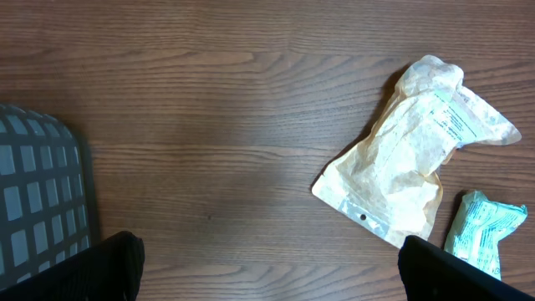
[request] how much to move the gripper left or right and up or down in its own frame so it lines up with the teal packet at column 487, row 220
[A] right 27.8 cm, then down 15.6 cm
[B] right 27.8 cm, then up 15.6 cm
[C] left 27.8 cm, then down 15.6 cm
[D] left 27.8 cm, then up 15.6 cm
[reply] [A]
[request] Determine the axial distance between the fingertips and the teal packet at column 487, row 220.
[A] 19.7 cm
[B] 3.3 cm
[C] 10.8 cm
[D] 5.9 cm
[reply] [A]
